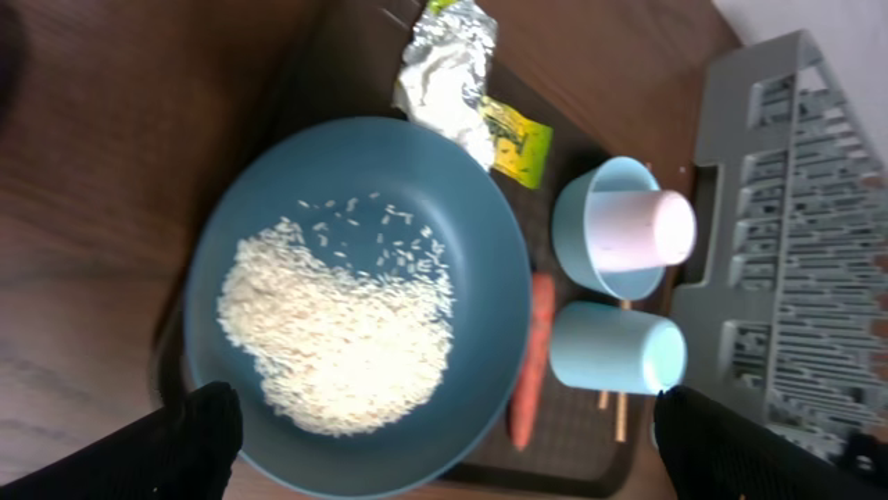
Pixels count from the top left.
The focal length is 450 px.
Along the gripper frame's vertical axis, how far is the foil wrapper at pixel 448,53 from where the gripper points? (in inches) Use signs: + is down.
-2.3
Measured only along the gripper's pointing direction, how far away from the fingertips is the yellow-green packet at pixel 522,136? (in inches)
11.0
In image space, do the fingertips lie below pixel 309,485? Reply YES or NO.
NO
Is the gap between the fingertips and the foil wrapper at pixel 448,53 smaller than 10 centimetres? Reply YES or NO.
NO
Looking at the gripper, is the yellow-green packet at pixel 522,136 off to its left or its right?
right
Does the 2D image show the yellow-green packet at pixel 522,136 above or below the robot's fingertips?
above
